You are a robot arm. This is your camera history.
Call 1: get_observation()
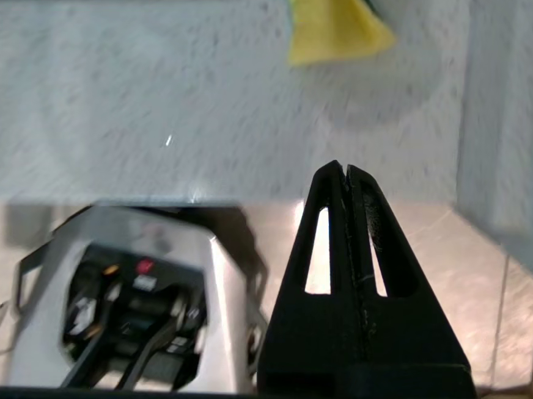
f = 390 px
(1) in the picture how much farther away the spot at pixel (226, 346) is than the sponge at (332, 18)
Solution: Around 85.5 cm
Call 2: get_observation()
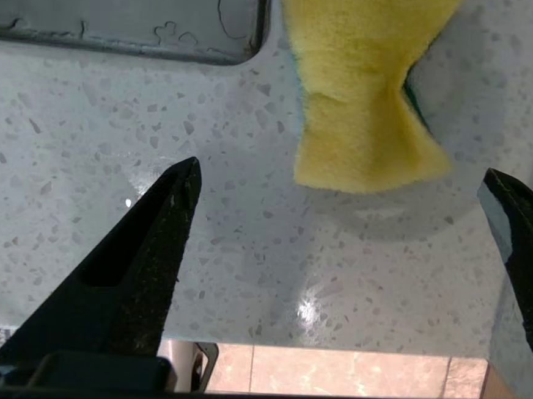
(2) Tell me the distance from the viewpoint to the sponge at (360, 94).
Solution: Around 11.6 cm
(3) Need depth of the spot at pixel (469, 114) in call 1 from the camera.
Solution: Around 18.5 cm
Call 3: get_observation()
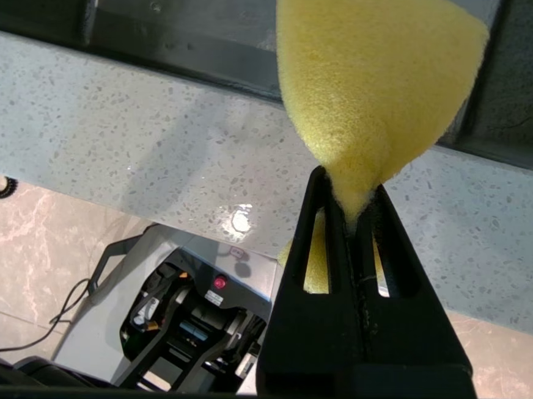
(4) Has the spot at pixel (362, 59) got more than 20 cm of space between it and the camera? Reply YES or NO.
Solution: NO
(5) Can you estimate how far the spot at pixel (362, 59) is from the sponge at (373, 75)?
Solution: Around 0.5 cm
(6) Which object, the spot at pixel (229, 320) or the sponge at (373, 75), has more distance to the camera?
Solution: The spot at pixel (229, 320)
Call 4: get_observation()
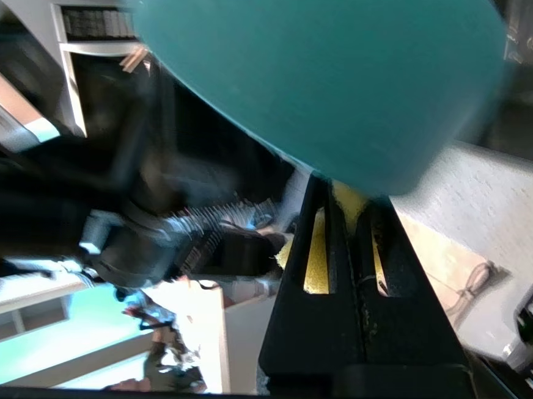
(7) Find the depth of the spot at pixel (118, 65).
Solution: Around 125.4 cm
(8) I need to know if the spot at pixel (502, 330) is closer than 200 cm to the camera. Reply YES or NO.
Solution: YES
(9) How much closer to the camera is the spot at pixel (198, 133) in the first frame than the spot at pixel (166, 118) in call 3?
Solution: 6.4 cm
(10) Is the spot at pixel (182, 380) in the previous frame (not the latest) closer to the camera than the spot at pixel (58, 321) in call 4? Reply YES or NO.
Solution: YES
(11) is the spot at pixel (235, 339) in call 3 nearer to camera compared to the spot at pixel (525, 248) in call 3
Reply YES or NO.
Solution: NO
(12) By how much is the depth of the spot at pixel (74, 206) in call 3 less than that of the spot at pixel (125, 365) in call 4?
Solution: 308.2 cm
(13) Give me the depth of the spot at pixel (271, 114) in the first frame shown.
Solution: Around 21.0 cm
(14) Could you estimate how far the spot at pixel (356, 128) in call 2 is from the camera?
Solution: Around 11.8 cm
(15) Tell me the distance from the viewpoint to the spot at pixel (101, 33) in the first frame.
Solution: Around 21.0 cm
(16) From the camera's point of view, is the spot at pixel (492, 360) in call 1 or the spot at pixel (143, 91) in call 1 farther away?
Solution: The spot at pixel (492, 360) in call 1
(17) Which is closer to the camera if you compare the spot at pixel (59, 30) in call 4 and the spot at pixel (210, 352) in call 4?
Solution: The spot at pixel (59, 30) in call 4
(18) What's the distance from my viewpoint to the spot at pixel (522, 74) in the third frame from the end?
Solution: Around 13.3 cm
